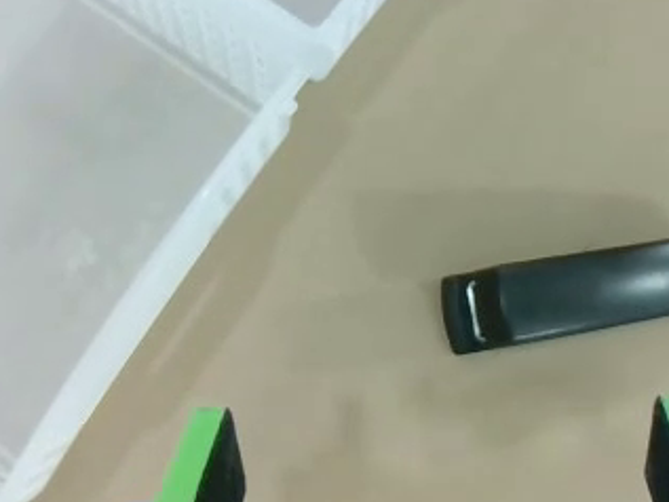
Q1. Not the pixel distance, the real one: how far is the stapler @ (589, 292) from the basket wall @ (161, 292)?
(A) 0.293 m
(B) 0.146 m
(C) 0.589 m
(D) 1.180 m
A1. B

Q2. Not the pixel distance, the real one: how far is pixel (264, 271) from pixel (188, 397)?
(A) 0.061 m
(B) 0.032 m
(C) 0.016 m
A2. A

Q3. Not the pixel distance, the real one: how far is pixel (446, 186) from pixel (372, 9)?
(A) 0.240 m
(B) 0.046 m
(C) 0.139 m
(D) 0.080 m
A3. D

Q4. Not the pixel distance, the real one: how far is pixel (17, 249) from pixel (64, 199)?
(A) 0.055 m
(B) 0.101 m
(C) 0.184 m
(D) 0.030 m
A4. D

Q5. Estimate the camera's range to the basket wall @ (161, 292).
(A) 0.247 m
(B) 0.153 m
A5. A

